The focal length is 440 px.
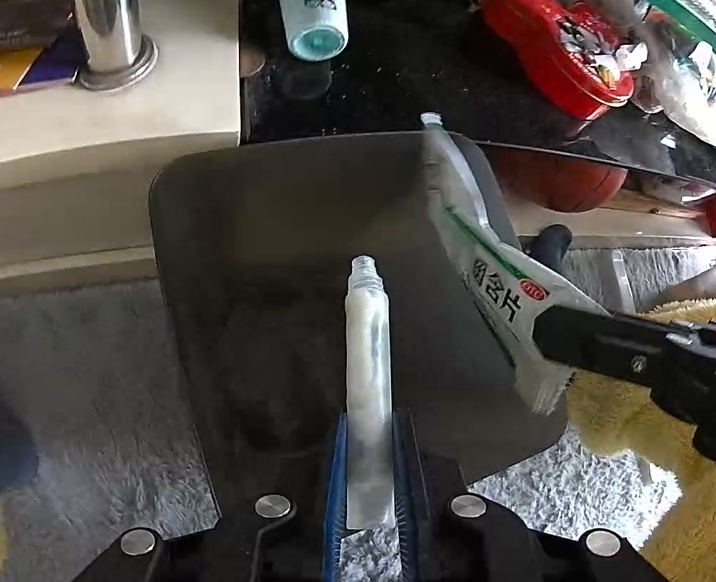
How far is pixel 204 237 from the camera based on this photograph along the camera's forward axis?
19.2 cm

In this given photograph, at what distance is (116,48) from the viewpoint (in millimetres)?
186

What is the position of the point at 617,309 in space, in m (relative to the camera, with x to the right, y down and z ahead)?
(0.379, 0.023, 0.562)

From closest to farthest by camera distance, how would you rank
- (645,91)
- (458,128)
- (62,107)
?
(62,107) < (458,128) < (645,91)

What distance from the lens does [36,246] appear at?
0.912 ft

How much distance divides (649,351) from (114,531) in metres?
0.43

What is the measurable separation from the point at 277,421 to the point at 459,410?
91 millimetres

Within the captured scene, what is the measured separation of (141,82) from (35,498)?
37.2 centimetres

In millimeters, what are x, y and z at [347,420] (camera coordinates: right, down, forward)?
(-3, 36, 120)

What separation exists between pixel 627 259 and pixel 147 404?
2.250ft

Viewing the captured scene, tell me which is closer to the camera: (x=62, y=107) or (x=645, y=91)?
(x=62, y=107)

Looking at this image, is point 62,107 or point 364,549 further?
point 364,549

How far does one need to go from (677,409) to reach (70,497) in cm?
44.6

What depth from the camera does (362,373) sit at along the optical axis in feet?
0.41

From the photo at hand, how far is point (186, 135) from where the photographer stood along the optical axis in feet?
0.69

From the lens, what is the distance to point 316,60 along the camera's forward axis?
0.25 m

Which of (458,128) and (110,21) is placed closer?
(110,21)

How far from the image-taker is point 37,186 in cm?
20.5

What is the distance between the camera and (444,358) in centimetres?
21.6

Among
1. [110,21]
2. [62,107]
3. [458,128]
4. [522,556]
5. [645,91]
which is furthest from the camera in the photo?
[645,91]

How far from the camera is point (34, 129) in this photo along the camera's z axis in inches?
7.15

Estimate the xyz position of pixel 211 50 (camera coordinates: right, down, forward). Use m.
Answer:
(-0.090, -0.148, 0.230)

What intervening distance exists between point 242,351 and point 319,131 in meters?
0.14
